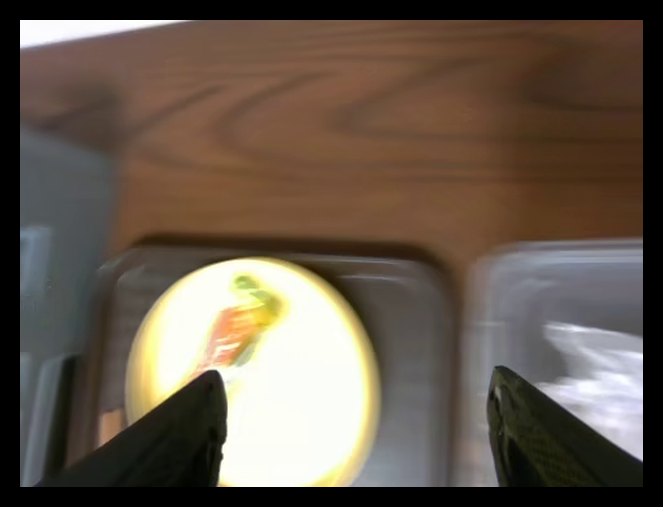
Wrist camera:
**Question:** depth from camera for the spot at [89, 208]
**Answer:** 14.2in.

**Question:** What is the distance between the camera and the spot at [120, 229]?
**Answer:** 14.8in.

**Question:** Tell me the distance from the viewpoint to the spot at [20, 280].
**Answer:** 12.5in.

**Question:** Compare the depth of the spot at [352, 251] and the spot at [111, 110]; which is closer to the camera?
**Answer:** The spot at [352, 251].

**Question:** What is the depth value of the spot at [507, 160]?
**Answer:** 11.2in.

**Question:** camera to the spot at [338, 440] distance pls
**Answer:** 11.5in.

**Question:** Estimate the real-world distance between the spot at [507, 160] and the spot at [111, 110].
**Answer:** 13.7in.

